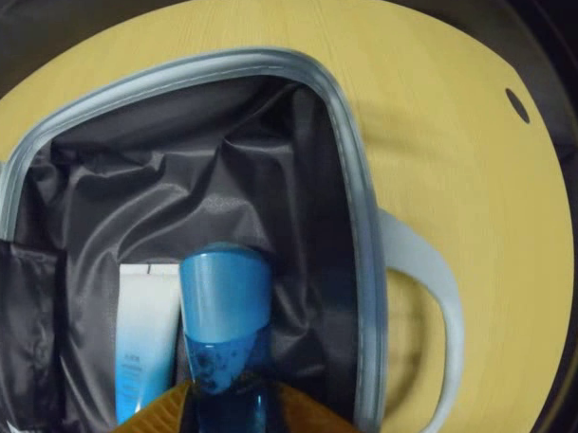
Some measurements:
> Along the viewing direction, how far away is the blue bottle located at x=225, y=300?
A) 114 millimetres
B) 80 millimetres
A
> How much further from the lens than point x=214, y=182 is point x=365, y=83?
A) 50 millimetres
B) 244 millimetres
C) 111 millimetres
A
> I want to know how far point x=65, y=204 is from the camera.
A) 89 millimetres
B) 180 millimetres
B
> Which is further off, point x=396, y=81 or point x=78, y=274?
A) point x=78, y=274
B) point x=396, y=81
B
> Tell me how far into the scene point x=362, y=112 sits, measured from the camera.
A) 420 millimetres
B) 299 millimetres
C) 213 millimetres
C
